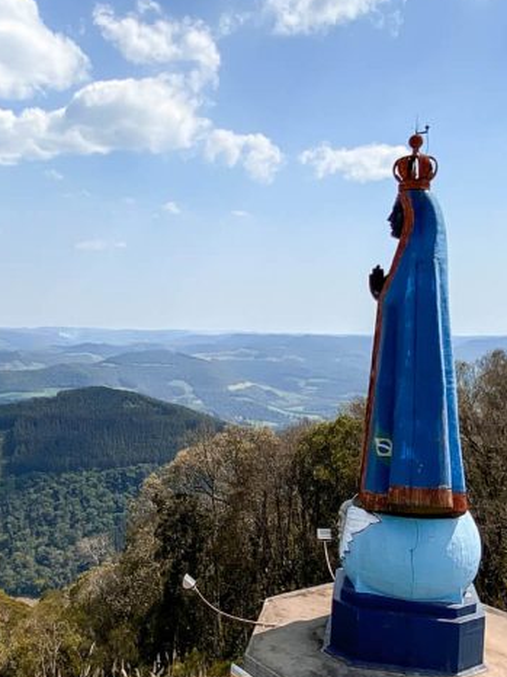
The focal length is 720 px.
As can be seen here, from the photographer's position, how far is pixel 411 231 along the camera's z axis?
10523 millimetres

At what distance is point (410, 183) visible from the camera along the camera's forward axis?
34.9 ft

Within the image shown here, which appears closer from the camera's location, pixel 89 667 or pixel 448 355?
pixel 448 355

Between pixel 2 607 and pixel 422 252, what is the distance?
27.9m

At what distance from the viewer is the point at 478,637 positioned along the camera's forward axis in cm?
1023

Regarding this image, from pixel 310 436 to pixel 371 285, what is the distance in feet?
57.9

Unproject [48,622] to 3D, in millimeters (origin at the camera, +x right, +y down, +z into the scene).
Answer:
(-8346, 11634, 28213)

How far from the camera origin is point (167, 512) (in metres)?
29.1

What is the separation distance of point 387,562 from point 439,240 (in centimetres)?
457

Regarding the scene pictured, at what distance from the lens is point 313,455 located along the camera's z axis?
27.8 m

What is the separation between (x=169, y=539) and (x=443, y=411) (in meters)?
21.2

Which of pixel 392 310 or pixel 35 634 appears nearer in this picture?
pixel 392 310

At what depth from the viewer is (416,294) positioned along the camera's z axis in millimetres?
10331

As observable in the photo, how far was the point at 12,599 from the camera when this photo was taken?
110 ft

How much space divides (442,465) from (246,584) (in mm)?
21239

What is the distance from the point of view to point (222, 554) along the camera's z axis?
29128mm

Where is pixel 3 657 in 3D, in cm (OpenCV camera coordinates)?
(-928, 1189, 2554)

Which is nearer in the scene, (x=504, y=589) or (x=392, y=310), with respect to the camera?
(x=392, y=310)

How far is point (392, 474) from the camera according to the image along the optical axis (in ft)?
33.3

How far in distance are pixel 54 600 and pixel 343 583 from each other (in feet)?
83.2

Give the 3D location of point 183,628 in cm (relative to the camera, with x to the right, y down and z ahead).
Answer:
(-299, 1244, 2980)
